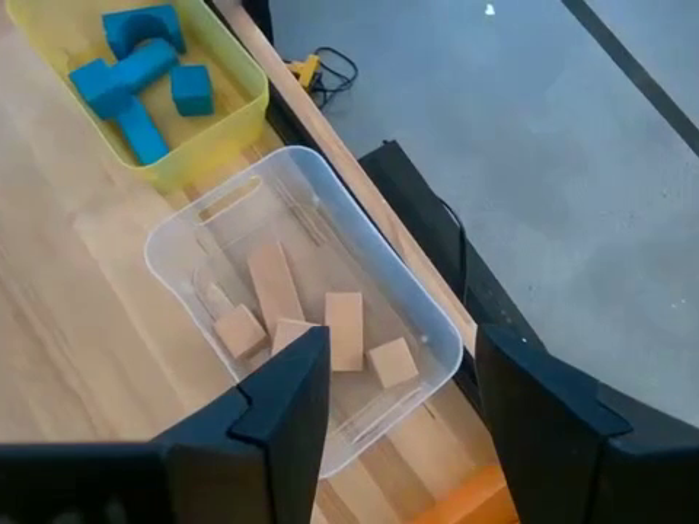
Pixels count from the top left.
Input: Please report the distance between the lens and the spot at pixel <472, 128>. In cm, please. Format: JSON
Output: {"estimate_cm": 142.8}
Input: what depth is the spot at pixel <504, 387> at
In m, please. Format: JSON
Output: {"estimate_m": 0.087}
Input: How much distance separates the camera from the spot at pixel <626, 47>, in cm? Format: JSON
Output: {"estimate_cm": 156.0}
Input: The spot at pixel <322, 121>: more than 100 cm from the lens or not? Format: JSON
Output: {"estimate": false}
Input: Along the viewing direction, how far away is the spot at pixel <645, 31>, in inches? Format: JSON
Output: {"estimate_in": 62.5}
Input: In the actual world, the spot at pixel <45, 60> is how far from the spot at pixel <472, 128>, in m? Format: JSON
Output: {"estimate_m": 1.214}
